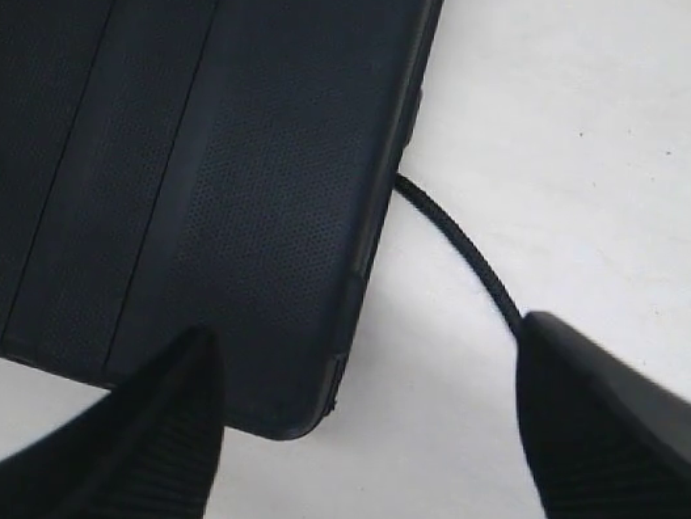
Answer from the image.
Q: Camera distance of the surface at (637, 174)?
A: Roughly 28.3cm
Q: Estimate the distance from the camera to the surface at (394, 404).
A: Roughly 28.4cm
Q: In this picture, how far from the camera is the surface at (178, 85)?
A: Roughly 23.8cm
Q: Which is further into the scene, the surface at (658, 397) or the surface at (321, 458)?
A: The surface at (321, 458)
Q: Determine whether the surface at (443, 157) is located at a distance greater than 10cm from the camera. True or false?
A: True
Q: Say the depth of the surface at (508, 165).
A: Roughly 28.7cm
